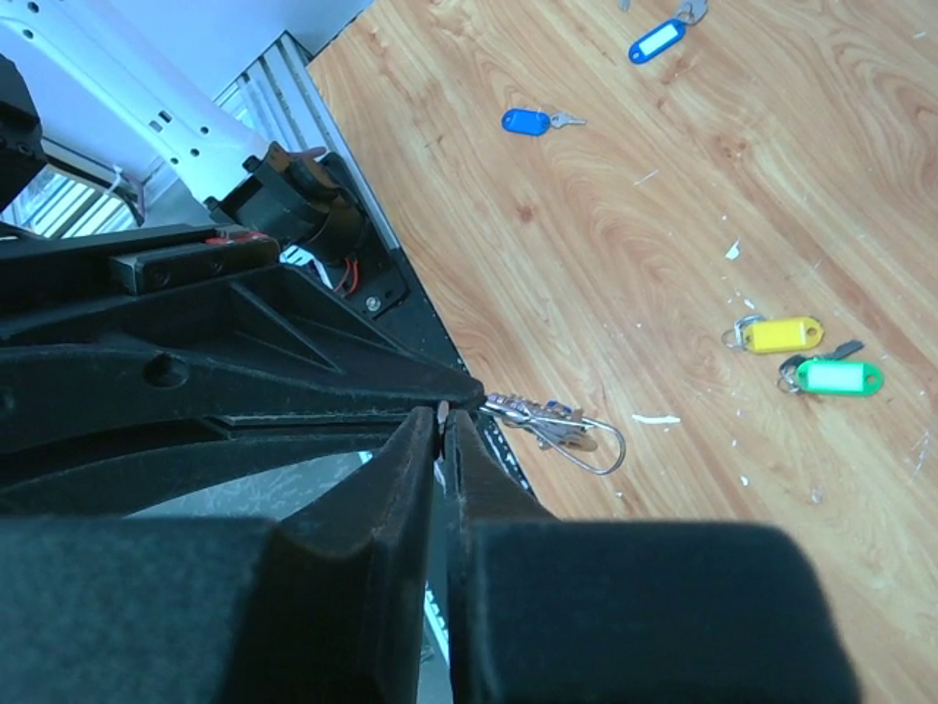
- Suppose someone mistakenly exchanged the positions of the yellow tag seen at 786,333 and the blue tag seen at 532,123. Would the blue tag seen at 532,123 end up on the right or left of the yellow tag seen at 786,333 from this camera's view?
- right
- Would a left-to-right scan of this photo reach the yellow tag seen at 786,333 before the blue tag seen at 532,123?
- no
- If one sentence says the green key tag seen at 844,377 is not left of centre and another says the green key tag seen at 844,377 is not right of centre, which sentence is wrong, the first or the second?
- the second
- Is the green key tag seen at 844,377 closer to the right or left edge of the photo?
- right
